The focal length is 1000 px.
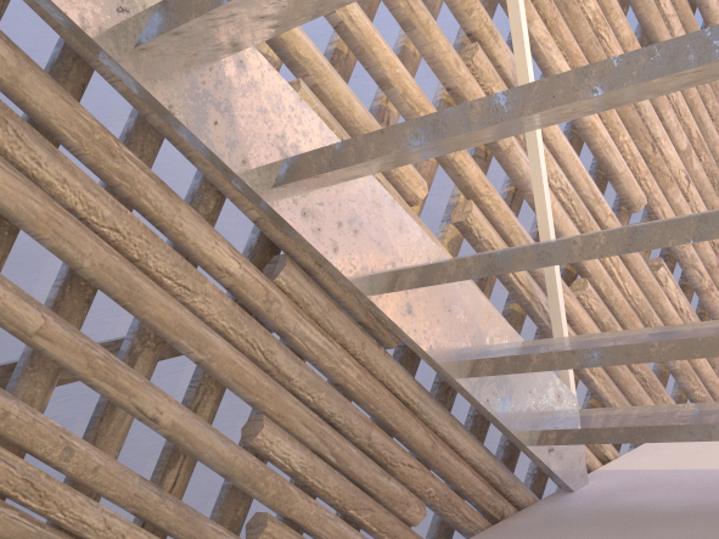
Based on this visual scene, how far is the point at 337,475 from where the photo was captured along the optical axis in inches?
42.4

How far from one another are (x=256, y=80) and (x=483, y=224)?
370 mm

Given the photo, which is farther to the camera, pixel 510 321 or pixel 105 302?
pixel 105 302

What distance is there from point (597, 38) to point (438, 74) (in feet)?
1.15

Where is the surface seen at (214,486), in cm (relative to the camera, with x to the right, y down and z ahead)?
(-43, 60, 293)

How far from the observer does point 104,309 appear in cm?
282

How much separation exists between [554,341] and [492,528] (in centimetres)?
24

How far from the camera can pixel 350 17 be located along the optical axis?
1.19 meters

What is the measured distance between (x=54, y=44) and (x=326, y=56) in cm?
177

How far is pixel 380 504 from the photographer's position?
1137mm

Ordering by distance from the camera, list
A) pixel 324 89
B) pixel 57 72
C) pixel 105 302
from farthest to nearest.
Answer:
1. pixel 105 302
2. pixel 324 89
3. pixel 57 72

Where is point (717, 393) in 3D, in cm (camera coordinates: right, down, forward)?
(61, 19, 174)

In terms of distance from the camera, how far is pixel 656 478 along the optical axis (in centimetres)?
131

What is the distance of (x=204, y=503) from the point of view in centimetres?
291

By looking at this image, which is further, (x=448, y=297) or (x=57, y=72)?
(x=448, y=297)

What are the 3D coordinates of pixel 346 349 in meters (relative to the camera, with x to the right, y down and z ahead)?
(-0.02, 0.08, 1.13)

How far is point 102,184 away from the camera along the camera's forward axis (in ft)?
3.37

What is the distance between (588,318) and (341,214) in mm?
505

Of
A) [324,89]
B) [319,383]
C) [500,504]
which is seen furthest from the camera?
[500,504]

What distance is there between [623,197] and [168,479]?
874 mm

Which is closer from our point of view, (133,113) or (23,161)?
(23,161)

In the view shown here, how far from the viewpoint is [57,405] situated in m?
2.69

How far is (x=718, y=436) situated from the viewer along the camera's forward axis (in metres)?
1.09
